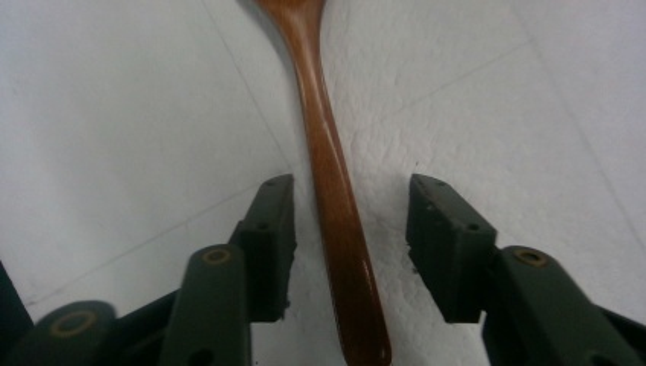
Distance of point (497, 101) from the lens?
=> 11.4 centimetres
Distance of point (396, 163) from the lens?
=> 11.6 centimetres
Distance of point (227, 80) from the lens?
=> 11.7 centimetres
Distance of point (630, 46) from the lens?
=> 11.2 centimetres
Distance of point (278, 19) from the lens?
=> 11.1 centimetres
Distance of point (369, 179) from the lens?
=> 11.6 centimetres
